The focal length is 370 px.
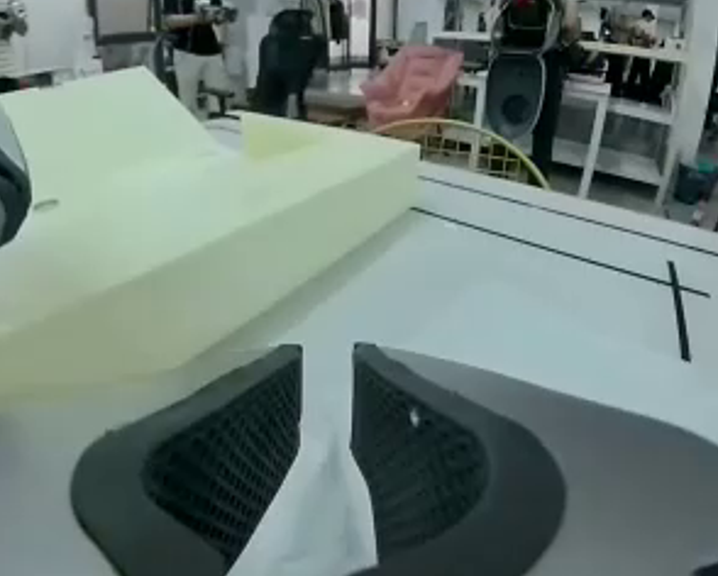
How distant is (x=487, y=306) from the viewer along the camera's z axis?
0.237m

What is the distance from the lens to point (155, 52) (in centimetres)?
356.4

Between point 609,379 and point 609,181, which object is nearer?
point 609,379

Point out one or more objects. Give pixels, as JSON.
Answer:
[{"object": "envelope", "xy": [162, 220]}]

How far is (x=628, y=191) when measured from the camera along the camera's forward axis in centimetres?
232.5

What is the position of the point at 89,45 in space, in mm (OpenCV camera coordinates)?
(-2793, -2299, 2616)

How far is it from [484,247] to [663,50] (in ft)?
8.979

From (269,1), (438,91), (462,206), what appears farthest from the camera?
(269,1)

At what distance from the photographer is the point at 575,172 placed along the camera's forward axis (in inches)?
101.13

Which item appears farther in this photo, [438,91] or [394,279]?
[438,91]

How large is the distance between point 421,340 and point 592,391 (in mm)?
94

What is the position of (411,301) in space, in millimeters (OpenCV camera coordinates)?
(34, 9, 246)

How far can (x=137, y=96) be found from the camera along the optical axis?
43.4 cm

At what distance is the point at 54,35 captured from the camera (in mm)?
2611

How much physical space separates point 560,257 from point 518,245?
0.034 metres

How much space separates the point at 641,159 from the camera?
2431 millimetres

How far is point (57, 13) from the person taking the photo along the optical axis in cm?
249.2

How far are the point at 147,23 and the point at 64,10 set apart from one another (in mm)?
1055
